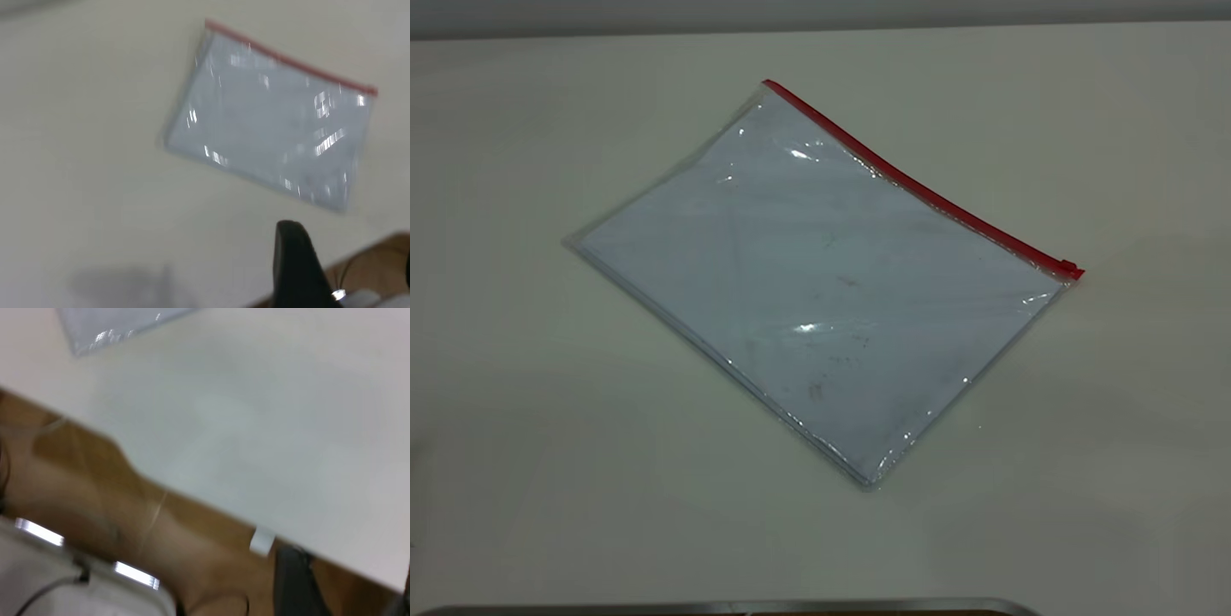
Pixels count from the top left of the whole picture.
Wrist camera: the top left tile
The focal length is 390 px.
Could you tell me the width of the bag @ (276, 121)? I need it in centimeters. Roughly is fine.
32 centimeters.
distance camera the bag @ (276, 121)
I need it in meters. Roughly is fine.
0.66 meters.
